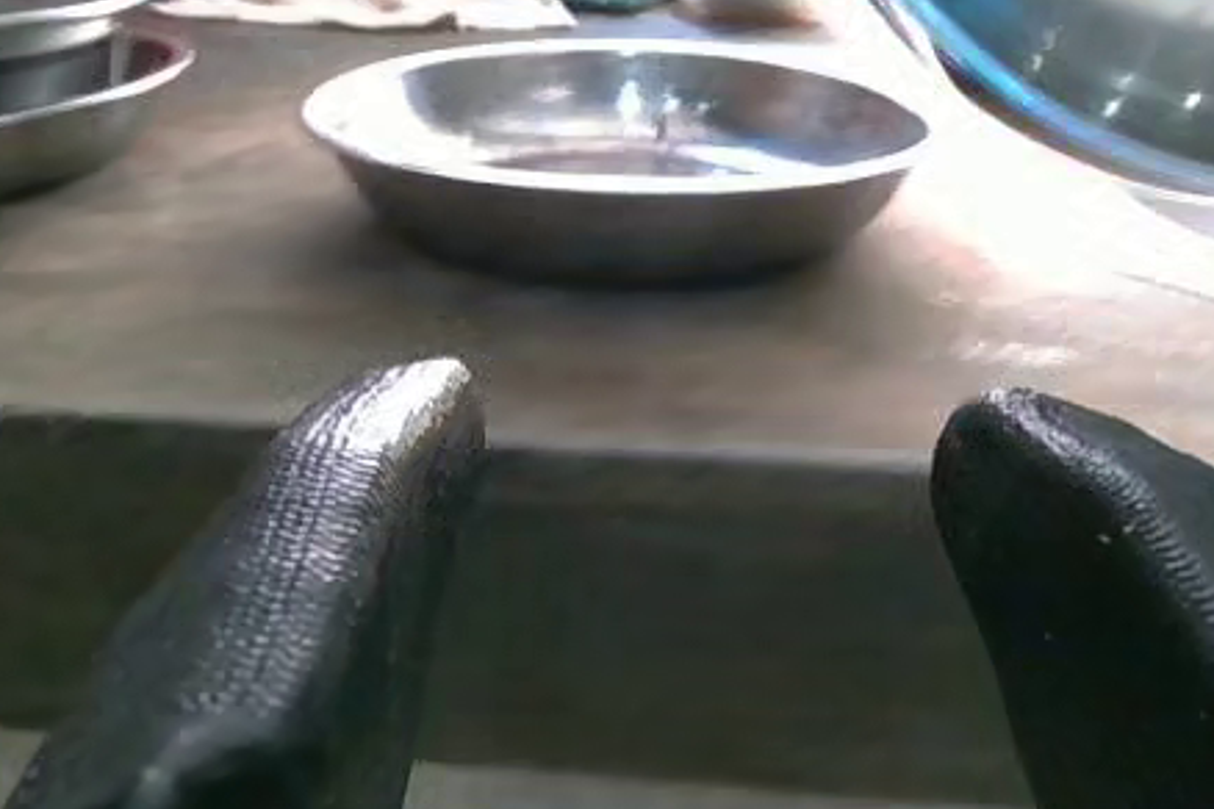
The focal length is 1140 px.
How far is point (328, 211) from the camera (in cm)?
31.0
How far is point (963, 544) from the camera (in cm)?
9.9
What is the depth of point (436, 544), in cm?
8.5
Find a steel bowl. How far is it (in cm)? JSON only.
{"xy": [652, 150], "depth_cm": 35.0}
